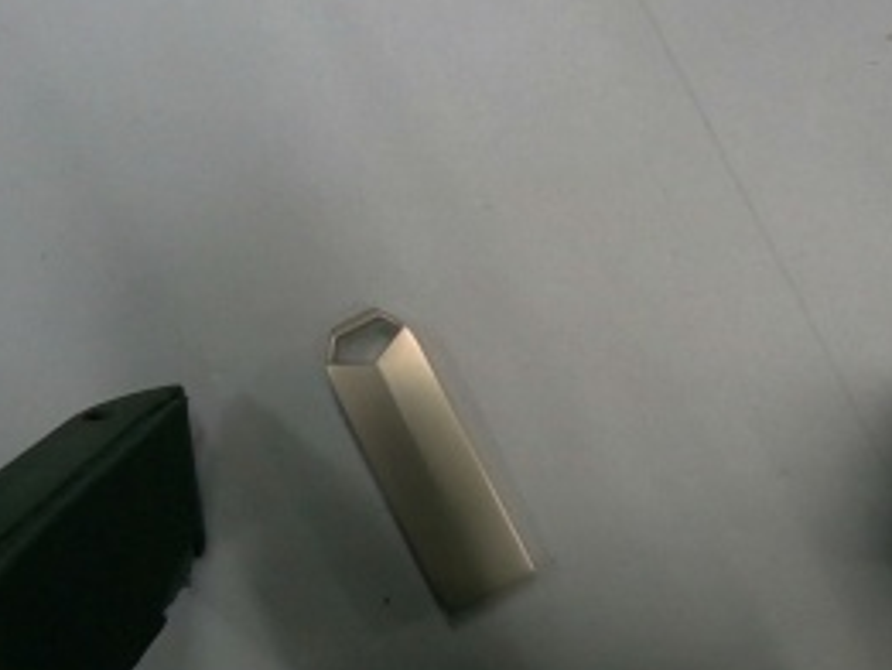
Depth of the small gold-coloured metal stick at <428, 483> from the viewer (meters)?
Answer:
0.095 m.
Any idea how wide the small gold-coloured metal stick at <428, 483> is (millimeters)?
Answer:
13 mm.
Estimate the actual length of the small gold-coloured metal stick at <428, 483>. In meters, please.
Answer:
0.040 m.
